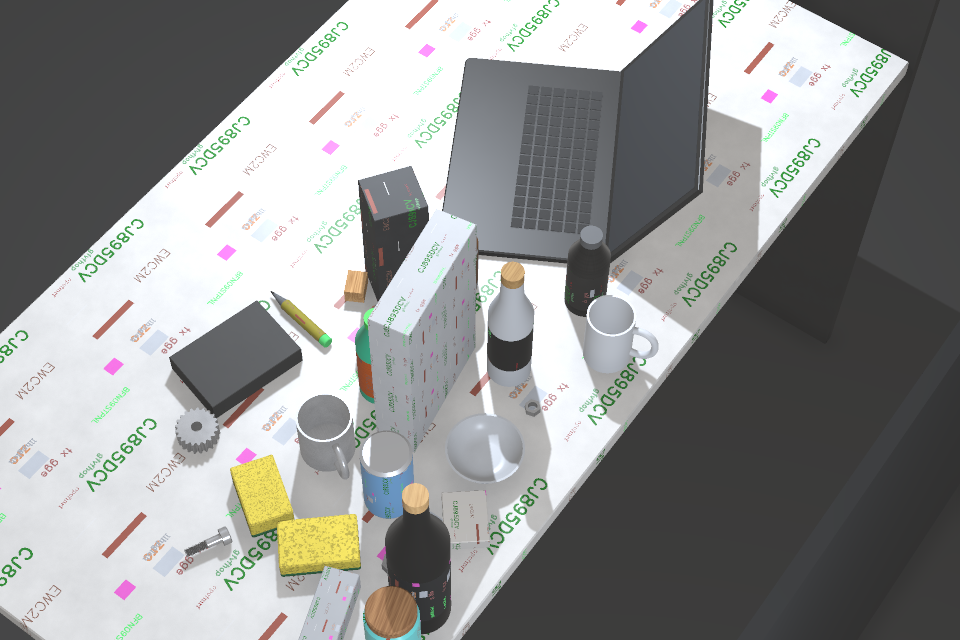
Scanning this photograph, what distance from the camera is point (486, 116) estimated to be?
8.624 feet

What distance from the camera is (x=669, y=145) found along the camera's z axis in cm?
244.3

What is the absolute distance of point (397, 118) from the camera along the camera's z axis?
2641 millimetres

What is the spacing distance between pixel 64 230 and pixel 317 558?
1507 mm

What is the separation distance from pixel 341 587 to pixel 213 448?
0.283 metres

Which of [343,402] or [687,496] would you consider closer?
[343,402]

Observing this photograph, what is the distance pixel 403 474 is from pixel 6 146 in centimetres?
176.1

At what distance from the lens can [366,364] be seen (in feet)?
7.525

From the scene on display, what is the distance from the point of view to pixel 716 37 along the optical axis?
2.732 m

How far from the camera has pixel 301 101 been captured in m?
2.657

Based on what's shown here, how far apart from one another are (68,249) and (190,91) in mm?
453

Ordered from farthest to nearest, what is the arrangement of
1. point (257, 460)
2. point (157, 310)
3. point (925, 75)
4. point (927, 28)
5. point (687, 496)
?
point (925, 75)
point (687, 496)
point (927, 28)
point (157, 310)
point (257, 460)

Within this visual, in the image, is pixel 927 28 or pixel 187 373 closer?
pixel 187 373

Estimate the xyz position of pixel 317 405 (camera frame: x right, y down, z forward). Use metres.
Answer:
(-0.212, 0.111, 2.308)

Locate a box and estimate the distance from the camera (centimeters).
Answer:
(424,327), 214.2 centimeters

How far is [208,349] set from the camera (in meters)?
2.381

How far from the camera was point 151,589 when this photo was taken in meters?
2.225

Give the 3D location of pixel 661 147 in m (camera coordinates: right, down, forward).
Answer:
(0.252, -0.240, 2.462)
